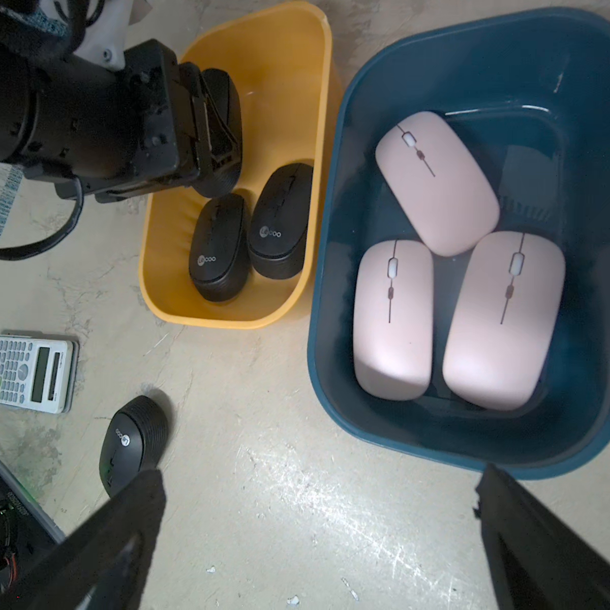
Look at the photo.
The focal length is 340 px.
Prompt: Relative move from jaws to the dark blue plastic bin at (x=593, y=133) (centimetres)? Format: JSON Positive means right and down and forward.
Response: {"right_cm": 16.6, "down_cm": -8.1, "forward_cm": 17.0}

